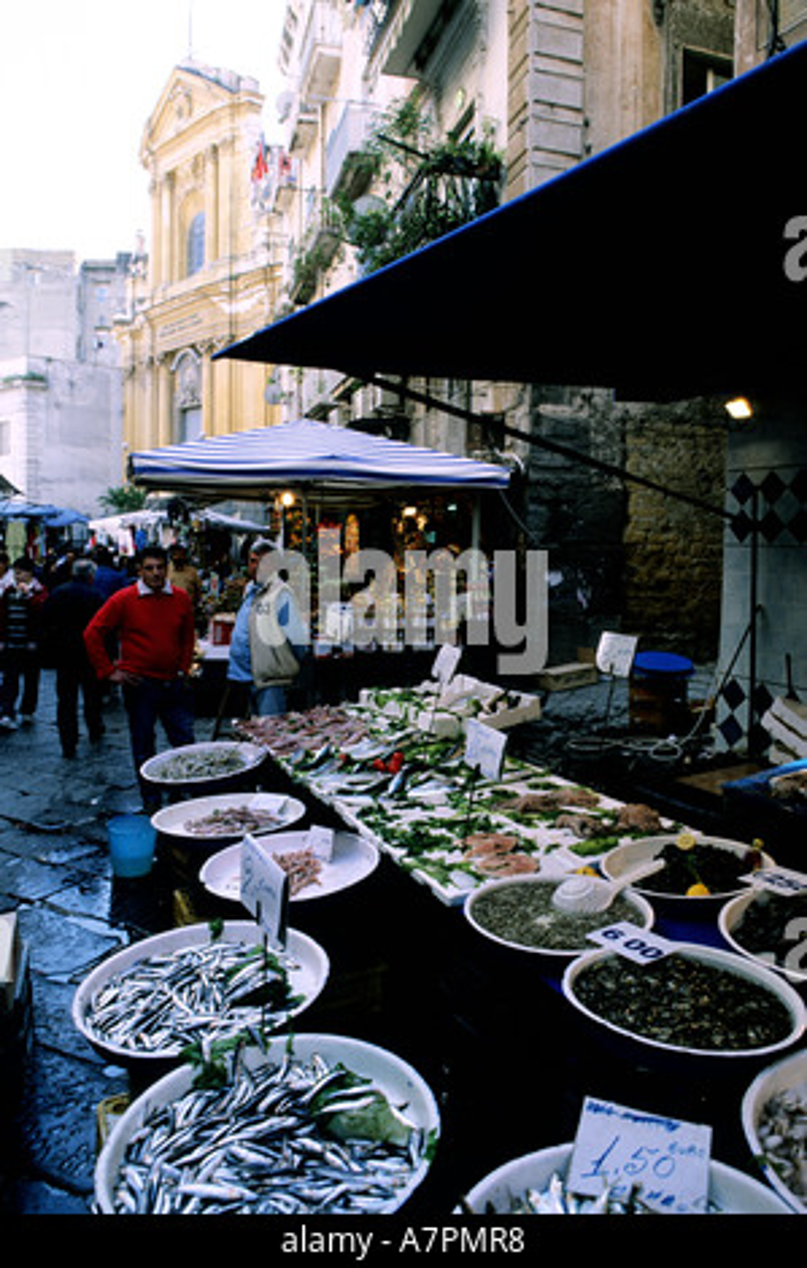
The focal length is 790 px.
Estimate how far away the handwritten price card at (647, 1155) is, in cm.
171.6
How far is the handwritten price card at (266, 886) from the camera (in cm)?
263.4
